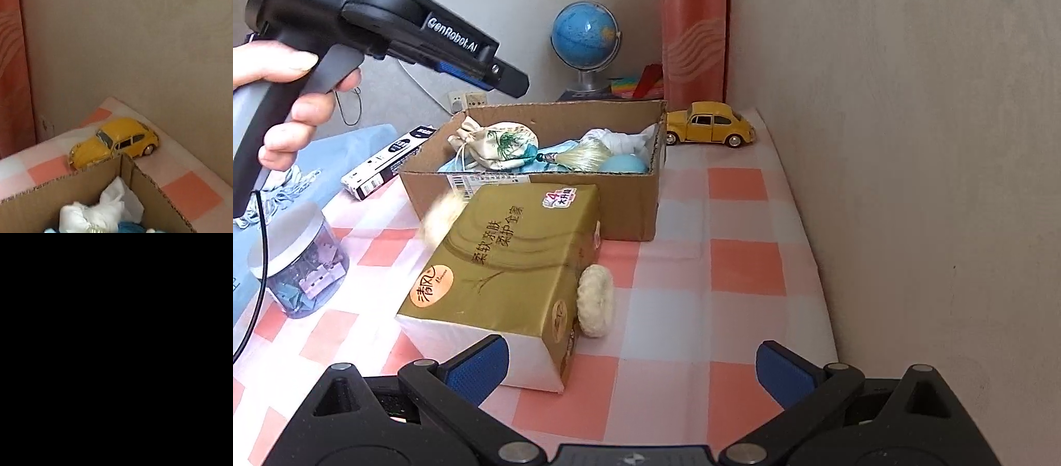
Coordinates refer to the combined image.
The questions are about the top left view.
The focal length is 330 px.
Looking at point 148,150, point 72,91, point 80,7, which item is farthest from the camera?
point 72,91

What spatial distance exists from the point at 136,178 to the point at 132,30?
0.757ft

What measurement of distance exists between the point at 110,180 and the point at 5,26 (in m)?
0.545

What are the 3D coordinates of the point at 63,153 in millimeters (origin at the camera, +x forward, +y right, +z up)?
(418, -67, -47)

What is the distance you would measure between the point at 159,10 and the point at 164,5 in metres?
0.013

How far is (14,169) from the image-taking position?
15.36 inches

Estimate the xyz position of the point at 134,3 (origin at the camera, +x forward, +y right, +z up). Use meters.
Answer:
(0.428, 0.027, 0.152)

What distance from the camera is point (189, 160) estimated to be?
41.3 centimetres

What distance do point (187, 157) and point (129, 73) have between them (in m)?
0.154

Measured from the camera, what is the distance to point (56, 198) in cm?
28.7

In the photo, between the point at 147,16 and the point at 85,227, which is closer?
the point at 85,227

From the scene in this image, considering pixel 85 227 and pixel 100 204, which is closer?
pixel 85 227

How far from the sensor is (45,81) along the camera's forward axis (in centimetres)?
77.1

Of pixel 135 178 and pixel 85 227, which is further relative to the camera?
pixel 135 178

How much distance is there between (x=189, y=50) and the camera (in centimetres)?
38.0

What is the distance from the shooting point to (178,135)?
440mm

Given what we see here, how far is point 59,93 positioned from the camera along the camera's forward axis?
72.5 cm

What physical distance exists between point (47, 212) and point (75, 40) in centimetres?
37.8

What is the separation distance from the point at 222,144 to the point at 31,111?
0.612m

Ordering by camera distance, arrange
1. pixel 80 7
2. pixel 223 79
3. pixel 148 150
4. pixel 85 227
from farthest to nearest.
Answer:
pixel 80 7 → pixel 148 150 → pixel 223 79 → pixel 85 227

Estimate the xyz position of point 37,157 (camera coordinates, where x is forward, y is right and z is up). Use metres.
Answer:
(0.412, -0.100, -0.051)

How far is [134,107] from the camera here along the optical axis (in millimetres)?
509

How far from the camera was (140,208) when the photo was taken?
0.986 ft
